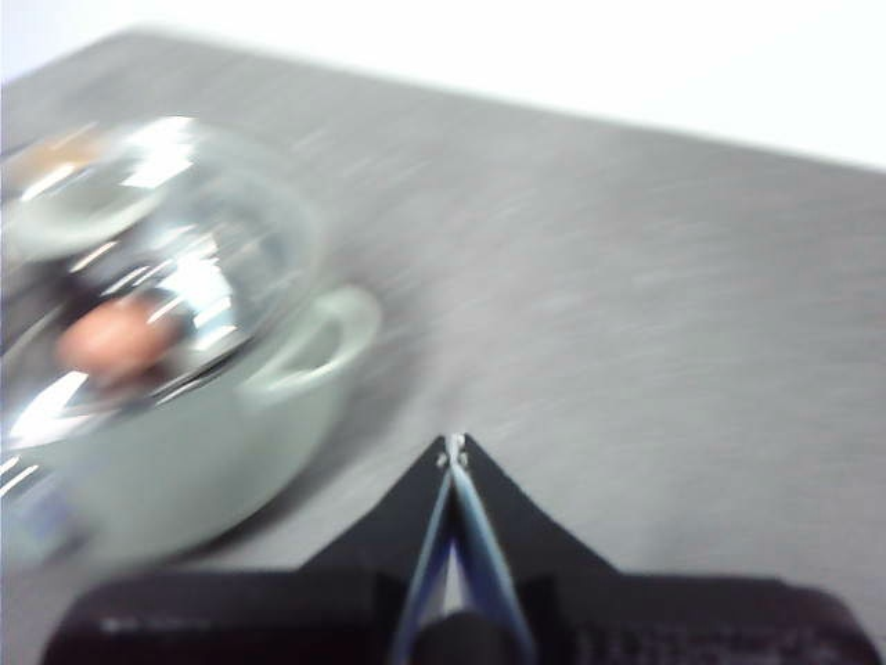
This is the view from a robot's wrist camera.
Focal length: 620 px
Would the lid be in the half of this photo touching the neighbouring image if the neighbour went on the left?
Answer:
yes
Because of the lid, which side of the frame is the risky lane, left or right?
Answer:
left
